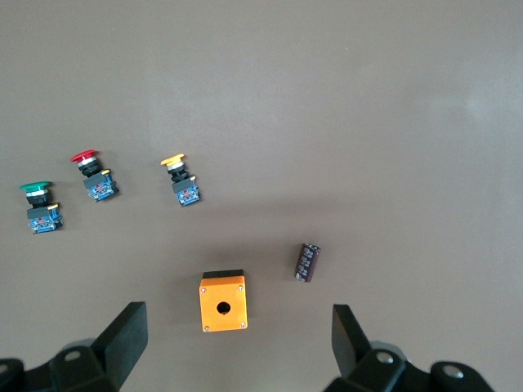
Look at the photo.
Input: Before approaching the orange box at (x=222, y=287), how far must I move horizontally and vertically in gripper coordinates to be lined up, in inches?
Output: Left by 2.0 inches, down by 4.8 inches.
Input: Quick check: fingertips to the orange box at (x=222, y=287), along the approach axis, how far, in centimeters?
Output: 32.3 centimeters.
